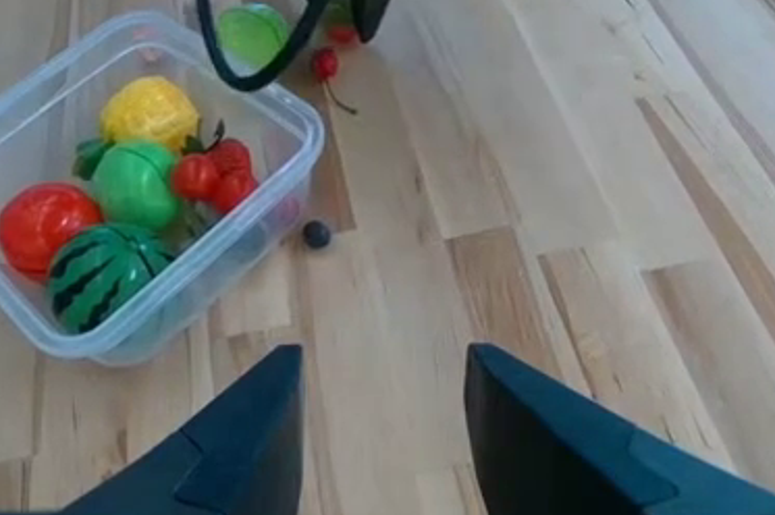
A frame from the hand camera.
Is a left pan the correct fix for the striped watermelon ball at (115, 256) being off-centre? yes
Swiping on a touchscreen showing this image from the tiny dark ball at (318, 235) straight over to the striped watermelon ball at (115, 256), would the swipe go right or left? left
If the green fruit at (129, 183) is towed to the right on screen, is it being pulled toward the tiny dark ball at (318, 235)? yes
